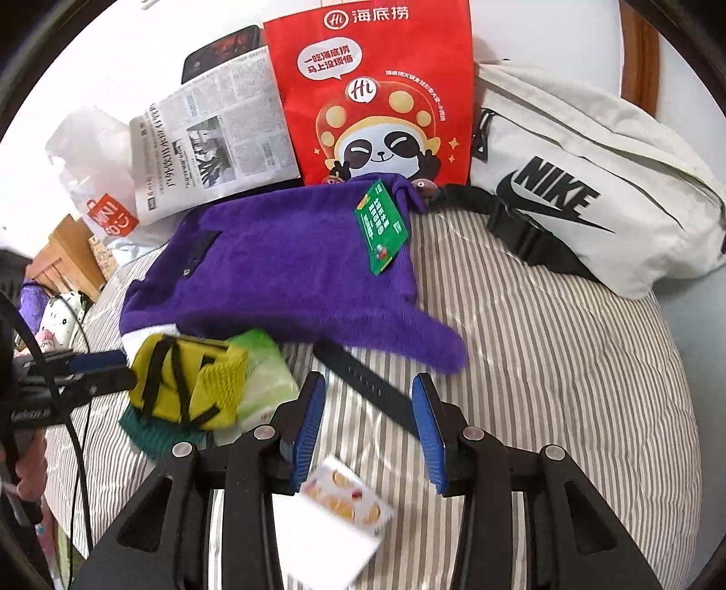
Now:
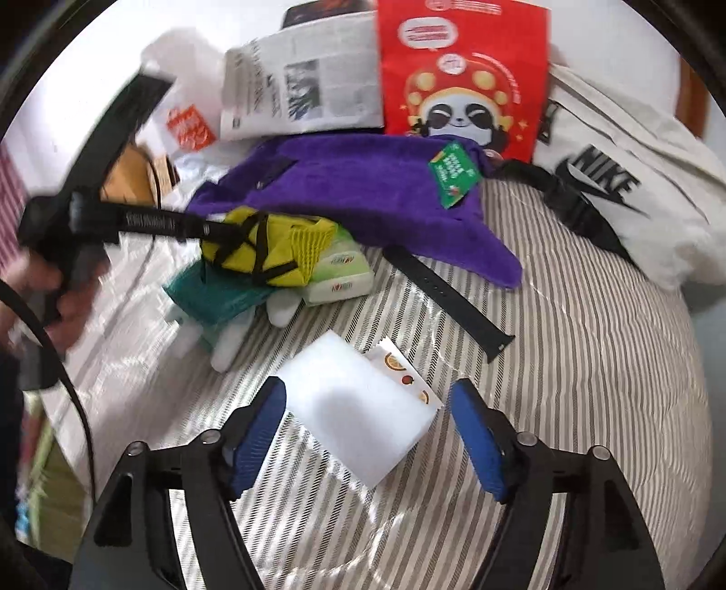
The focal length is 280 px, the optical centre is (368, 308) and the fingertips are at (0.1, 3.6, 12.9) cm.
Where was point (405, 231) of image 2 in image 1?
[330, 328]
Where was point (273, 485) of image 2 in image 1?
out of view
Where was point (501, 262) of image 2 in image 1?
[440, 346]
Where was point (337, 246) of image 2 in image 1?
[258, 370]
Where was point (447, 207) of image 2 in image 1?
[377, 273]
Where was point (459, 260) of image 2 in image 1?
[394, 348]
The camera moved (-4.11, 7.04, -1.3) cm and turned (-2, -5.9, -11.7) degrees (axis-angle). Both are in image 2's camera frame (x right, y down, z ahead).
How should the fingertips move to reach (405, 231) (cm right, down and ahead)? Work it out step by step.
Same point in image 1: (330, 328)
Lens distortion: small
Corrected for the turn = (330, 328) rotated by (2, 5.9, 11.7) degrees = (357, 313)
Parallax in y = 313 - 231 = 82 px
Pixels from centre = 313 - 308 = 5 px
Depth = (focal length * move down - pixels from centre * move ahead) / parallax = (280 * 7.04 - 5 * (-1.3)) / 82 = (1971.2 - (-6.5)) / 82 = 1977.7 / 82 = 24.1 cm
Right of the camera: about 3.3 cm
Down from the camera: about -6.9 cm
From the fingertips = (right, down, depth) - fingertips = (3.3, -6.9, 24.1) - (0.1, 3.6, 12.9) = (3.2, -10.5, 11.2) cm
Would closing now pinch that exact spot? no
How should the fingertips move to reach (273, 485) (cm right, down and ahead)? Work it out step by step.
Same point in image 1: out of view, so can't triangulate
Depth by eye: about 13.9 cm
Right of the camera: about -5.8 cm
Down from the camera: about 10.8 cm
From the fingertips = (right, down, depth) - fingertips = (-5.8, 10.8, 13.9) - (0.1, 3.6, 12.9) = (-5.9, 7.2, 1.0) cm
Would closing now pinch that exact spot? no
